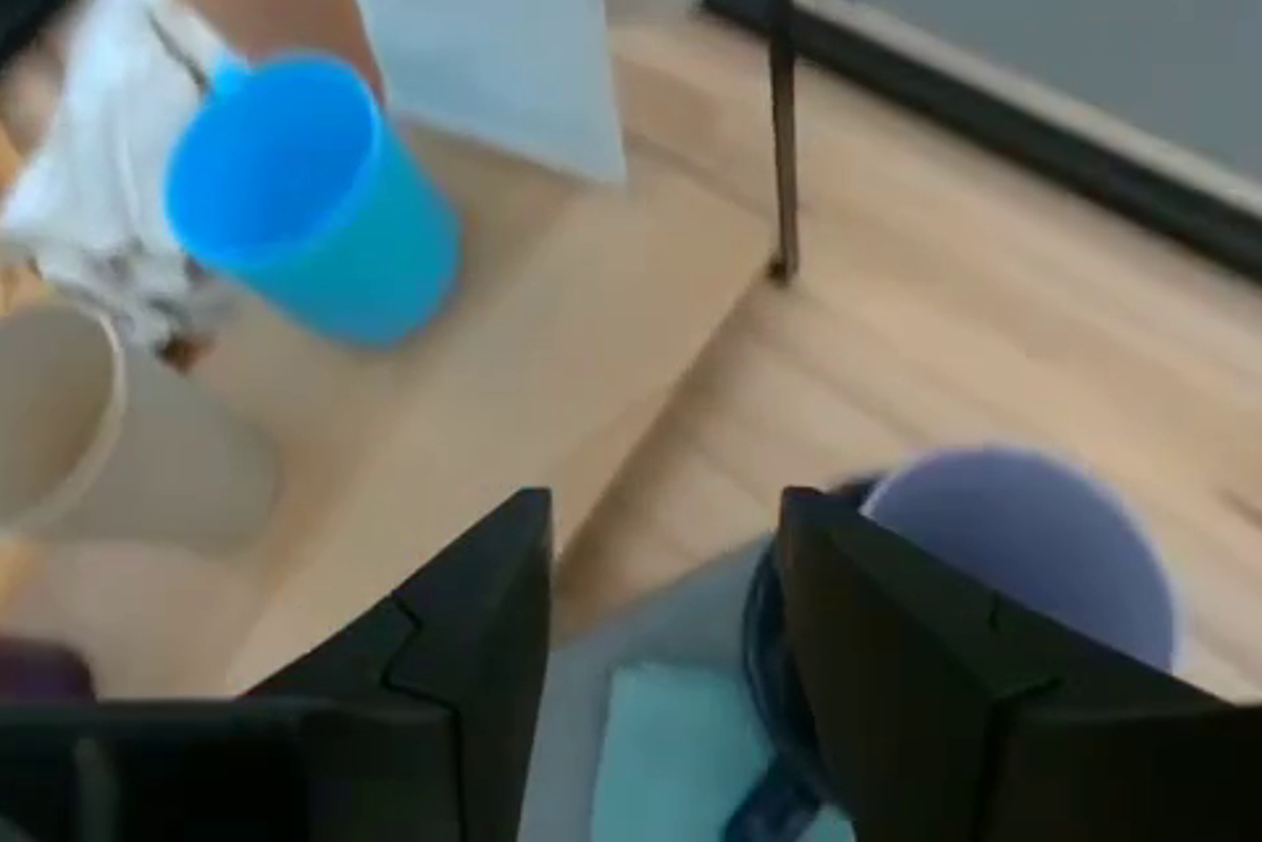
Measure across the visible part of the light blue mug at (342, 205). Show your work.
True span ≈ 11.3 cm
Edge pixels: (195, 118), (455, 272)
Apparent span = √((455 - 195)² + (272 - 118)²) = 302 px
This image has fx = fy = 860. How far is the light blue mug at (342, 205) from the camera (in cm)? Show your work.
Distance from the camera = focal length · true span / apparent span = 860 · 11.3 / 302 = 32.2 cm
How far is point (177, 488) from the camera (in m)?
0.305
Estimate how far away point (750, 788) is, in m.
0.305
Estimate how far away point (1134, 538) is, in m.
0.204
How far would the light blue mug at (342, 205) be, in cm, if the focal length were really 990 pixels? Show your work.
Distance from the camera = focal length · true span / apparent span = 990 · 11.3 / 302 = 37.0 cm
